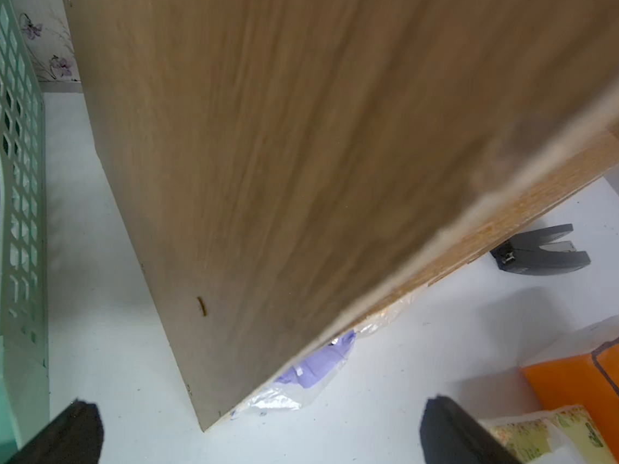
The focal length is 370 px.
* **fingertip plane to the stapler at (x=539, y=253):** 11 in
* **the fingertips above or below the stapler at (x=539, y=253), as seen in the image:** Below
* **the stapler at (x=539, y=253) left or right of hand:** Right
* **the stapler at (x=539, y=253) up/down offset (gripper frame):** Down: 5 in
